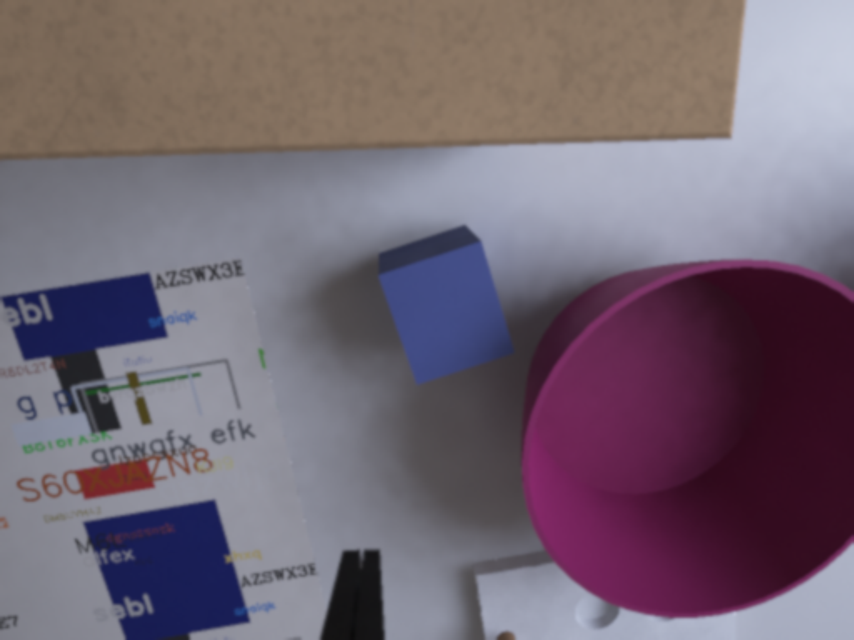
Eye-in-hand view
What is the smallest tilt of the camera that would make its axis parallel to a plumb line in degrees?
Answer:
17
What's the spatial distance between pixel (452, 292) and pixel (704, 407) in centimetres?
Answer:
14.7
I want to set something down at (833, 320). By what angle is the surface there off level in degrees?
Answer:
77
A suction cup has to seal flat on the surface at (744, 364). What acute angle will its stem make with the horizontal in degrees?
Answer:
90
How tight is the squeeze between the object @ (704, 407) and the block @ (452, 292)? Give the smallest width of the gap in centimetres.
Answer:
1.1
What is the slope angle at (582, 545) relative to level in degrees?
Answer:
77
